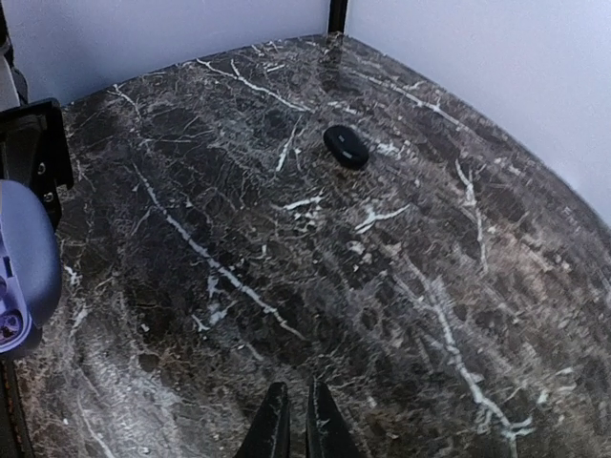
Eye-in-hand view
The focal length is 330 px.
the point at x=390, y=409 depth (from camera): 20.4 centimetres
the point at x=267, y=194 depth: 32.7 centimetres
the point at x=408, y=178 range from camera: 35.4 centimetres
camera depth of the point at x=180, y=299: 25.2 centimetres
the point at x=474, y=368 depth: 22.1 centimetres
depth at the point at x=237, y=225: 30.0 centimetres
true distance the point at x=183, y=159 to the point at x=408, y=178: 25.8 centimetres
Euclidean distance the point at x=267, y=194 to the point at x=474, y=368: 25.1 centimetres
